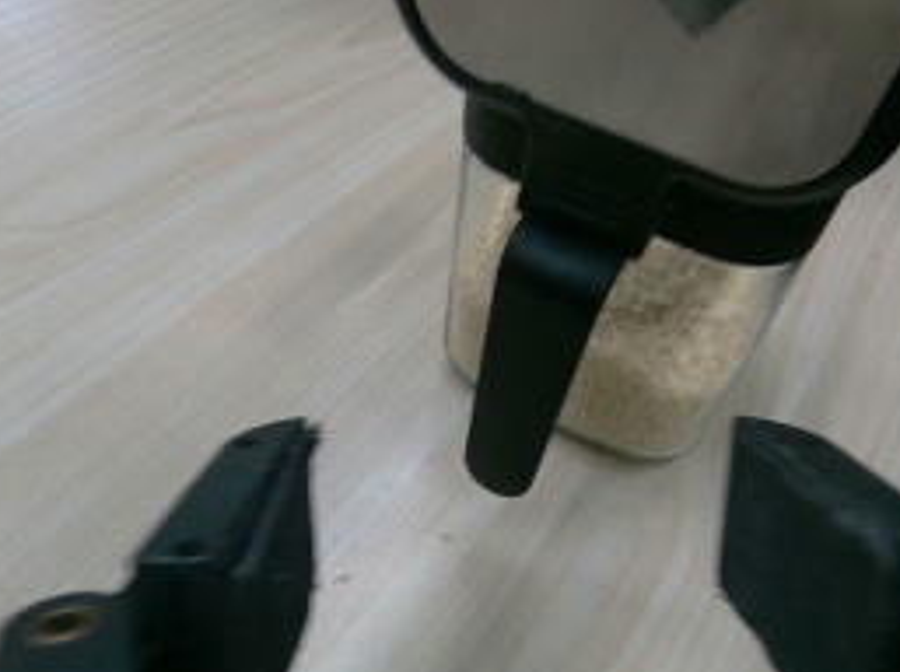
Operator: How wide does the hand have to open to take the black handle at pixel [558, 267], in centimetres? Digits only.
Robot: 1.7
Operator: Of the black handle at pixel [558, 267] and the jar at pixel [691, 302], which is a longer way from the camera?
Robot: jar
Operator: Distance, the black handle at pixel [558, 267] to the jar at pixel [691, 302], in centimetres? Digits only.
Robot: 3.9
